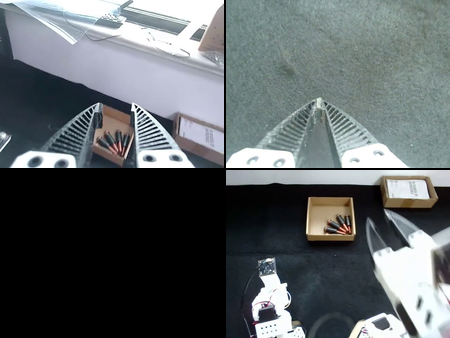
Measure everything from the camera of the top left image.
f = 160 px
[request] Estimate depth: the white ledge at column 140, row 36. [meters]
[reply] 0.521 m, roughly.
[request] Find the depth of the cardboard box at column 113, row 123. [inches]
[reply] It's roughly 21.7 in from the lens.
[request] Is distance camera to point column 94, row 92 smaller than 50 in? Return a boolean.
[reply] true
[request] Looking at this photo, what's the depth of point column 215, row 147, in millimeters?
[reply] Maybe 485 mm.
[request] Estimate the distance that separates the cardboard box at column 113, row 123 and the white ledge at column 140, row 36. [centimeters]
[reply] 30.6 cm
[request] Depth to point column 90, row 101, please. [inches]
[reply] Maybe 24.8 in.
